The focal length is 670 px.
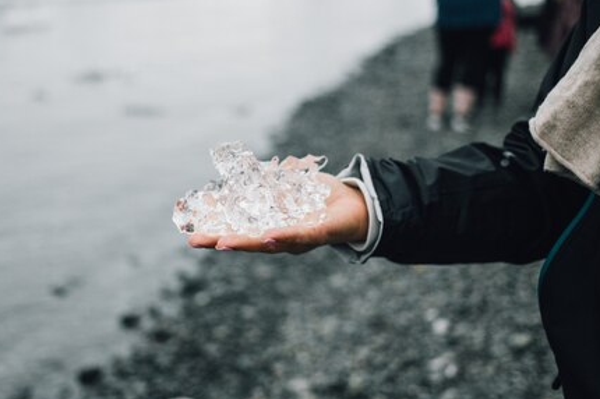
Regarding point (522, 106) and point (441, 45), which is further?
point (522, 106)

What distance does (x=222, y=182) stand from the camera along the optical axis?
2.46 metres

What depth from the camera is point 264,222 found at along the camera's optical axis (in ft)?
7.61

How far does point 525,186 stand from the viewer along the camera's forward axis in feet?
6.34

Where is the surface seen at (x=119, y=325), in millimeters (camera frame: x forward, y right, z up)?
(7204, -1973, -1380)

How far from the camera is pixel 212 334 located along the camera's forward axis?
6.69m

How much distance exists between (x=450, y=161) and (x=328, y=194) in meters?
0.37

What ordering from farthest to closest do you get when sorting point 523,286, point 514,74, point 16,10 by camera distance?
point 16,10
point 514,74
point 523,286

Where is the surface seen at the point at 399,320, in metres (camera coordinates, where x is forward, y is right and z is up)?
(6.30, 0.92, -1.11)

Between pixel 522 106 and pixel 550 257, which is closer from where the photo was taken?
pixel 550 257

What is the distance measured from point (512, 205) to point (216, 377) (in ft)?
14.6

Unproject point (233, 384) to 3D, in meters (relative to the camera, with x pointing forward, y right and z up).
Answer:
(5.75, -0.57, -1.58)

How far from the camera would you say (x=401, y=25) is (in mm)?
39759

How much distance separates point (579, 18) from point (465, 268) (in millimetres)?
5292

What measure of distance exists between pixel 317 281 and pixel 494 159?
557cm

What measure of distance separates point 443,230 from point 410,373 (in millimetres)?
3750

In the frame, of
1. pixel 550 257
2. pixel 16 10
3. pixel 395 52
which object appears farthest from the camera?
pixel 16 10

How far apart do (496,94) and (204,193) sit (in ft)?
33.1

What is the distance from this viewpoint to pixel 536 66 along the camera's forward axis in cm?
1581

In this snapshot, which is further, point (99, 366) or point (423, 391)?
point (99, 366)

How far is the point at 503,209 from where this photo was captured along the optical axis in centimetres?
193

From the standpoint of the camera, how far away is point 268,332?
258 inches

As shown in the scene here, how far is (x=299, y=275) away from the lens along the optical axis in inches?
303
